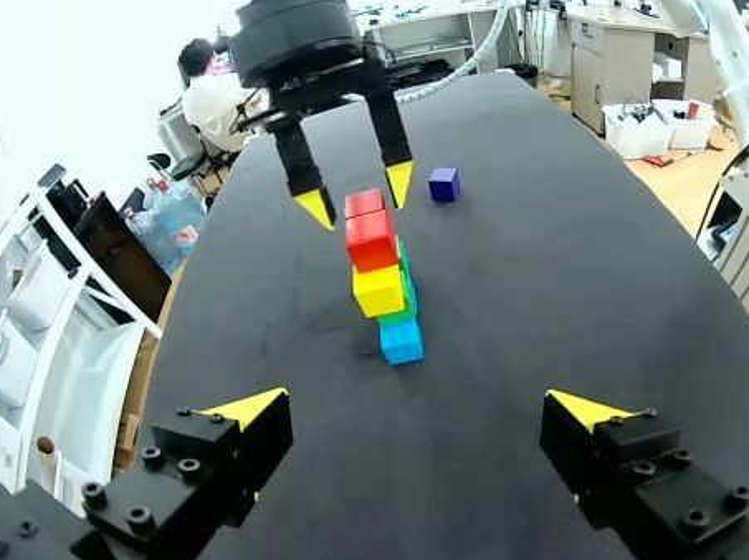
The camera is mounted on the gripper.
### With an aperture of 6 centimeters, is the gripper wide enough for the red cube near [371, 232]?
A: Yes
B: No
A

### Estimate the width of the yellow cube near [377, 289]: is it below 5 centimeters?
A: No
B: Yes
B

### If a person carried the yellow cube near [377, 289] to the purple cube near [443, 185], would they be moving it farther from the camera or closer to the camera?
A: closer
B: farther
B

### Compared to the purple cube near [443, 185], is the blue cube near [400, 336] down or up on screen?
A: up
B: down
B

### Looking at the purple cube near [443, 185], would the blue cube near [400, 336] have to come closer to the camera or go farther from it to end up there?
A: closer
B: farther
B

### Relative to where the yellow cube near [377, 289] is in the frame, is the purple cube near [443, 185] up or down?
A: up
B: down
A

